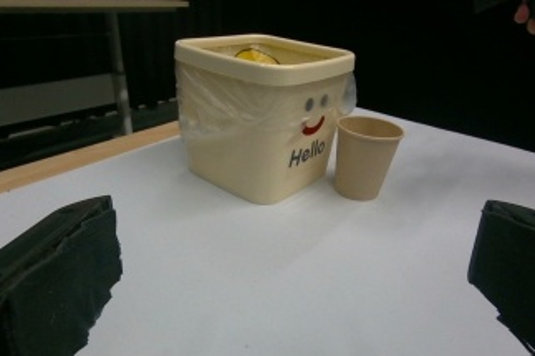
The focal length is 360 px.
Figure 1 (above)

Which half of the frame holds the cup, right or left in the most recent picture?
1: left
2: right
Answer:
2: right
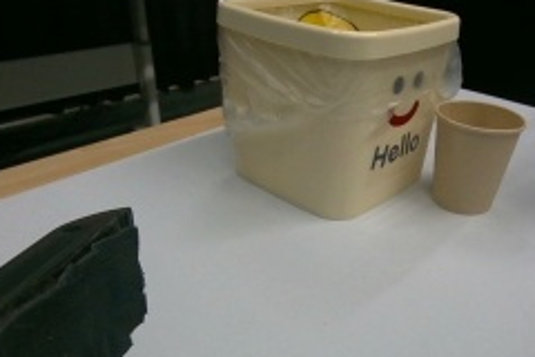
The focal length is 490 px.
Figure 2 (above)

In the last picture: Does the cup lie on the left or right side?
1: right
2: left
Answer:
1: right
